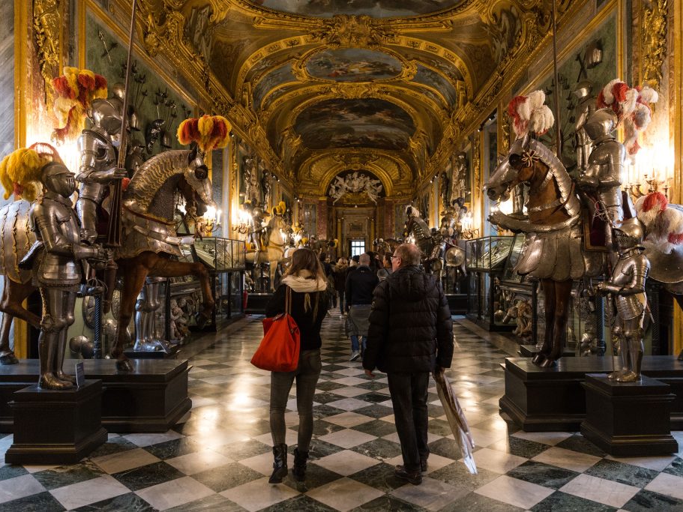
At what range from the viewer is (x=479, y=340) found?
963cm

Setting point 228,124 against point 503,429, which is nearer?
point 503,429

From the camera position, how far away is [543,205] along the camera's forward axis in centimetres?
467

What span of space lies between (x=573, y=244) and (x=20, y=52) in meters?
6.59

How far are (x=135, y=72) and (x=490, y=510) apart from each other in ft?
30.9

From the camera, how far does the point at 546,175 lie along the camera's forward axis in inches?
182

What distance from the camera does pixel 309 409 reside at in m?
3.55

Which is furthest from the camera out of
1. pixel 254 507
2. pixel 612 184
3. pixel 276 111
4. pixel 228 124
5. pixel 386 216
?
pixel 386 216

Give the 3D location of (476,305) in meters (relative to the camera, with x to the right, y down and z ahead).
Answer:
(3.64, 1.33, 13.27)

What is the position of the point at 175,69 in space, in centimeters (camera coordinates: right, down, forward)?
(-384, -433, 1150)

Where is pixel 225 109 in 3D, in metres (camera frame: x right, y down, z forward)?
(-3.65, -4.60, 15.60)

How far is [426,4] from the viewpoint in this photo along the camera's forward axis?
46.0ft

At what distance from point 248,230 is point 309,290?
520 inches

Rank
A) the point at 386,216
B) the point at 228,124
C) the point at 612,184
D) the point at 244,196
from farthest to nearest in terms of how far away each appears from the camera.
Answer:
1. the point at 386,216
2. the point at 244,196
3. the point at 228,124
4. the point at 612,184

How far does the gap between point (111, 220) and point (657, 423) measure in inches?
198

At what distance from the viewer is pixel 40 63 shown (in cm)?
627

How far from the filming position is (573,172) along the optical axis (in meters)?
8.98

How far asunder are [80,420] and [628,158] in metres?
5.54

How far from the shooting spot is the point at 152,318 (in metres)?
7.08

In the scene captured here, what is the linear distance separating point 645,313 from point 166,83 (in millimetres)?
10318

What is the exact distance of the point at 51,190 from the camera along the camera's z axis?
13.0ft

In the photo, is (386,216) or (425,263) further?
(386,216)

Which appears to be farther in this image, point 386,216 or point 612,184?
point 386,216
